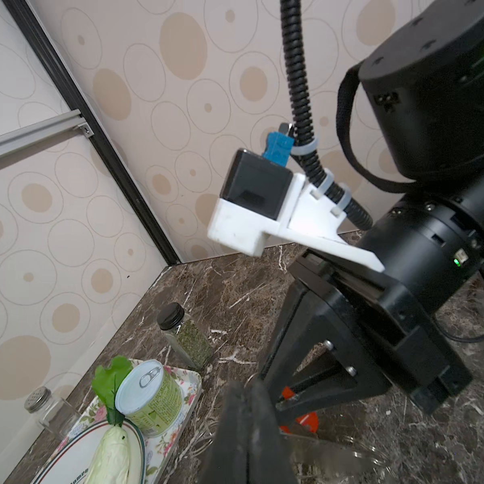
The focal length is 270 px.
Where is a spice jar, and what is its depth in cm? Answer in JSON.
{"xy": [185, 336], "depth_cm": 42.1}
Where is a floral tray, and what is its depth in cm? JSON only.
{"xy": [158, 444], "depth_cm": 36.9}
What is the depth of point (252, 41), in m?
0.502
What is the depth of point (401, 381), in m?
0.135
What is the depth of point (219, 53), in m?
0.529
